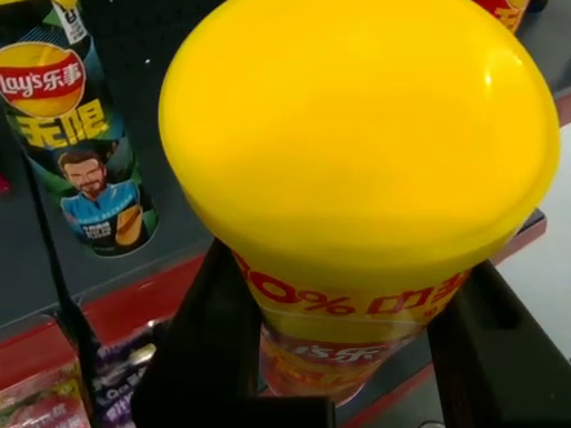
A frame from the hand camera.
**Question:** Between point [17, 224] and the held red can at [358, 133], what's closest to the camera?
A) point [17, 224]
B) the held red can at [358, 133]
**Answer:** B

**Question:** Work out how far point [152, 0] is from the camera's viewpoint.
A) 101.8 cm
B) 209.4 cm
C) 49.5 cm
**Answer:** C

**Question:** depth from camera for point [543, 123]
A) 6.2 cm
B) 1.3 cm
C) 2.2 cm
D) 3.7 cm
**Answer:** A

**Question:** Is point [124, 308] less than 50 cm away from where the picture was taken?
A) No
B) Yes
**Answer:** B

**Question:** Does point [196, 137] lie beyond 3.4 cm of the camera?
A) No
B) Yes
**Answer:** B

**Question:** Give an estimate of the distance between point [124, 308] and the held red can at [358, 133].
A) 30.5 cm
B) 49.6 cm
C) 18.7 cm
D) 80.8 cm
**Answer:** A

